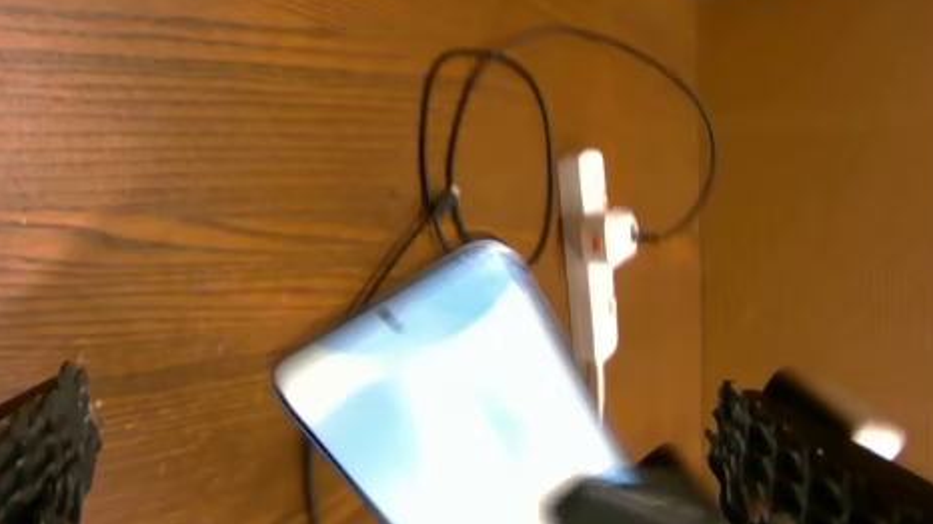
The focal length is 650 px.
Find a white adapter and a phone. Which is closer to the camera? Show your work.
White adapter: at (599, 229), depth ≈ 59.9 cm
Phone: at (435, 395), depth ≈ 19.6 cm
Depths: 19.6 < 59.9
Closer: phone
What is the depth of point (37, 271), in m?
0.271
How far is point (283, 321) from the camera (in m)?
0.370
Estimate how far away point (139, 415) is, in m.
0.303
